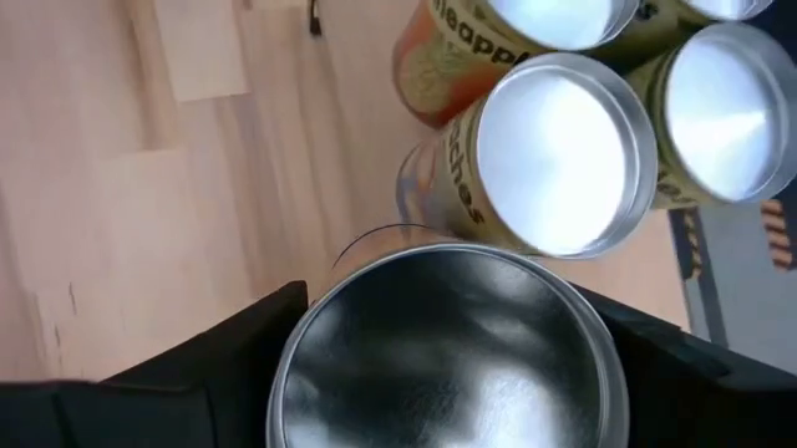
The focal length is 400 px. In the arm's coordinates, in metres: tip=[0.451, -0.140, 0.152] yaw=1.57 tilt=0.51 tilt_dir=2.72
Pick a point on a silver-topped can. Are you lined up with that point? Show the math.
Silver-topped can: pixel (529, 179)
Going straight down, the gripper lands at: (362, 278)
Gap right in the picture ≈ 0.033 m
Gap up in the picture ≈ 0.034 m
Picture right, in the arm's axes = (cos(yaw), sin(yaw)) = (cos(1.57), sin(1.57)) = (0.001, 1.000)
Picture up, in the arm's axes = (-sin(yaw), cos(yaw)) = (-1.000, 0.001)
Move = gap right × picture right + gap up × picture up = 0.033 × (0.001, 1.000) + 0.034 × (-1.000, 0.001) = (-0.034, 0.033) m
Goal = tip + move = (0.451, -0.140) + (-0.034, 0.033) = (0.417, -0.107) m
Length of the move = √((-0.034)² + 0.033²) = 0.047 m
Lined up (within 0.02 m)? 0.047 ≥ 0.02, so no
